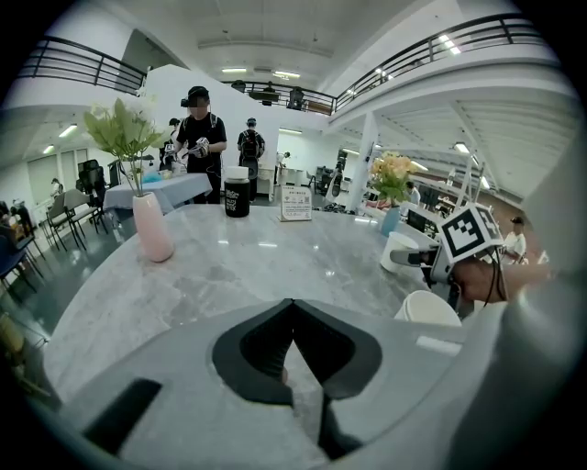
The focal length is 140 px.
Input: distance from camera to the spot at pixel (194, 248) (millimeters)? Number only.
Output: 266
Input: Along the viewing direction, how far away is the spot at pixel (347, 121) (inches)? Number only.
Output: 121.6
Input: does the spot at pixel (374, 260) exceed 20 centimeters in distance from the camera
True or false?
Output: True
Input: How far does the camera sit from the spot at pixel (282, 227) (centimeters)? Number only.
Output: 42.0
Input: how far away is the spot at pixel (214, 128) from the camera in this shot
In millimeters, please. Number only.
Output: 1050
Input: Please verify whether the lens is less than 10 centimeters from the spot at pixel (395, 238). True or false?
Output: False
